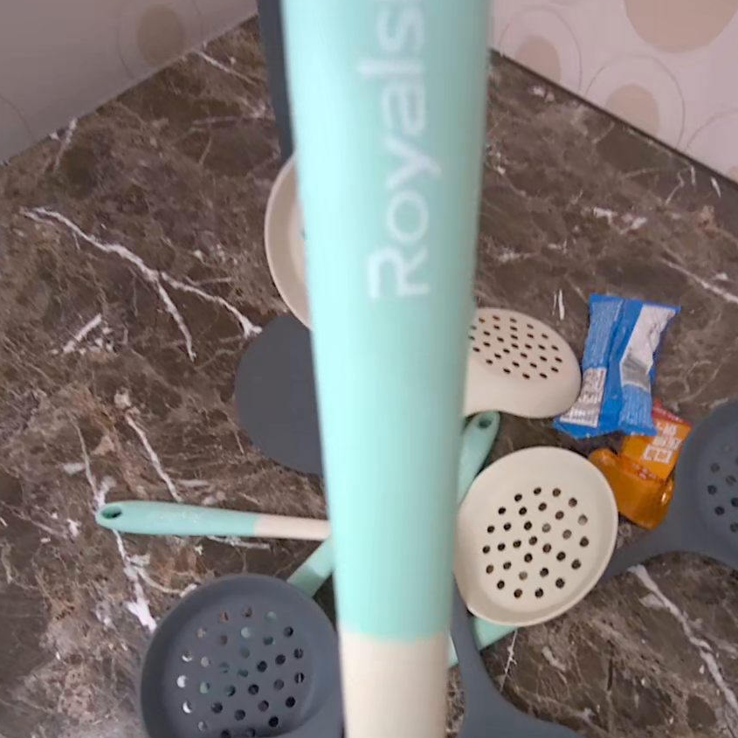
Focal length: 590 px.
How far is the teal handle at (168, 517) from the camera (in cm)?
39.3
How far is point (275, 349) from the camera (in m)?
0.432
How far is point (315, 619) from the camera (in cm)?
32.4
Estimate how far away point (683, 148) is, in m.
0.542
